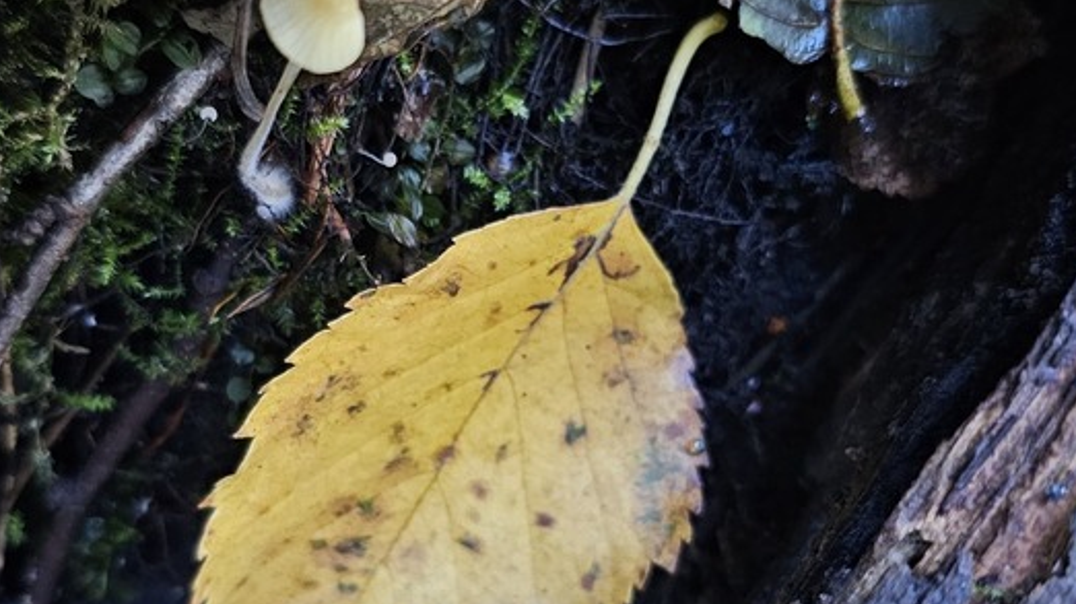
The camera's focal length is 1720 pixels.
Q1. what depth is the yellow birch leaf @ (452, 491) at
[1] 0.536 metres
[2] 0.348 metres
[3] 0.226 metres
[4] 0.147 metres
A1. 4

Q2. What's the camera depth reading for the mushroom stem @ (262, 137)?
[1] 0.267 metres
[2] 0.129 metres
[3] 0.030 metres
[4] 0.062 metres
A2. 2

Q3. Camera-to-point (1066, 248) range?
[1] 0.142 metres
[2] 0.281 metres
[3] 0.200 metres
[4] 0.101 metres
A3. 1

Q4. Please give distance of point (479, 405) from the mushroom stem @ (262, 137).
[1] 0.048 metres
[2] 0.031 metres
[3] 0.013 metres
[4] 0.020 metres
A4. 2

